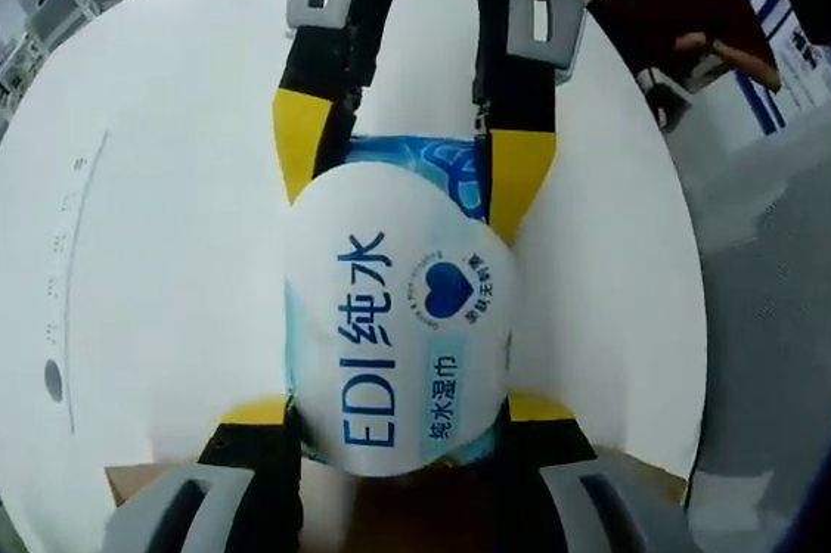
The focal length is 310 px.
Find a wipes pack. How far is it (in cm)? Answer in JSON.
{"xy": [399, 279], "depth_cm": 8.9}
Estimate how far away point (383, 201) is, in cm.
9.0
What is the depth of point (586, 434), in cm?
15.0
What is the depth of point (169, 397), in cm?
14.8
